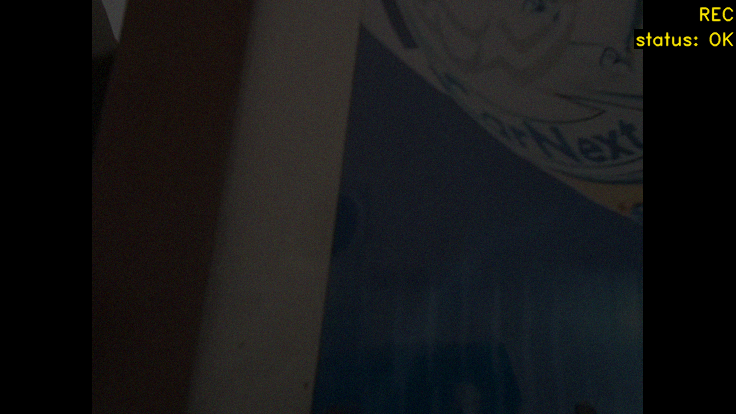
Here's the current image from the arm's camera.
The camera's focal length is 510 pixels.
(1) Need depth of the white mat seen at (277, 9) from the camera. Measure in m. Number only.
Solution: 0.115
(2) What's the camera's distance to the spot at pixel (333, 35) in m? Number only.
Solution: 0.117
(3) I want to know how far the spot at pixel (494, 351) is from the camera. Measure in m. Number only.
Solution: 0.134
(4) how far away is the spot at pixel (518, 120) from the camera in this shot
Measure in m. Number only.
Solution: 0.123
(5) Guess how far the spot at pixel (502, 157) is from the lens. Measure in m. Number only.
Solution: 0.125
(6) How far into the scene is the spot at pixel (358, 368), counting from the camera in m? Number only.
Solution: 0.134
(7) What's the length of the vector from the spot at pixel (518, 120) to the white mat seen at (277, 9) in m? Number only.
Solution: 0.062
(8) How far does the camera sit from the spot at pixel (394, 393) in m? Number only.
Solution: 0.134
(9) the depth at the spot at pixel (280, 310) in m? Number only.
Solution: 0.132
